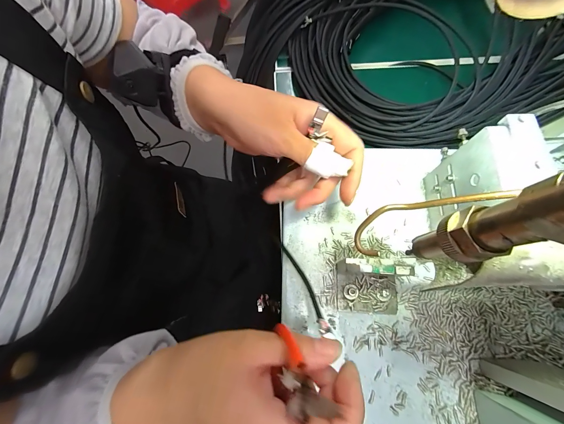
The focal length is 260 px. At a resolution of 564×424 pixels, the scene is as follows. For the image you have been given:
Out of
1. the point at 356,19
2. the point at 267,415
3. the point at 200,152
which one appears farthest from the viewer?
the point at 200,152

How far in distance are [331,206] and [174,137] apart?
466 millimetres

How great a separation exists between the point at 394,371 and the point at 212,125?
0.811ft

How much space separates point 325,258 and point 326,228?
1.09 inches

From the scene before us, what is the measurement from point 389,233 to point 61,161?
0.856ft

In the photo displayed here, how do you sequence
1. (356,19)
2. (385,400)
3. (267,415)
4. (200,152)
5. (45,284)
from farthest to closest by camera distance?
(200,152), (356,19), (385,400), (45,284), (267,415)

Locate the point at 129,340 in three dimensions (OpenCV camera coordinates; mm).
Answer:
(-125, 105, 210)

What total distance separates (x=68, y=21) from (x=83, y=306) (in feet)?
0.760

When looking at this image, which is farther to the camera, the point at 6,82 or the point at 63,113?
the point at 63,113

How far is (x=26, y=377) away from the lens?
0.540 ft

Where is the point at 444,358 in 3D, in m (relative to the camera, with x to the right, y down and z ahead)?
(0.130, 0.117, 0.205)

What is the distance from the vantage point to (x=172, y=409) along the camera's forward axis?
0.145 m

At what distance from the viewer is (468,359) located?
20.4 centimetres

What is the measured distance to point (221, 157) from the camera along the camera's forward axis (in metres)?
0.605

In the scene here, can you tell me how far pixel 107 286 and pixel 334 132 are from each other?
26.3cm

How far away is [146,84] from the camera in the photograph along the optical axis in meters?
0.205

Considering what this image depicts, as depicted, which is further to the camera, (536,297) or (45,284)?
(536,297)

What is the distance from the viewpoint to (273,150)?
18.9 centimetres

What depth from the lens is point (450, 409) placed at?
7.70 inches

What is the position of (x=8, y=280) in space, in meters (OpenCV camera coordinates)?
(-0.177, 0.044, 0.165)

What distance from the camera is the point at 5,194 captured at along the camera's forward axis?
0.528ft

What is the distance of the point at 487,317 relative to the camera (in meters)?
0.212

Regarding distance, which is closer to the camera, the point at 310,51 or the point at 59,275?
the point at 59,275
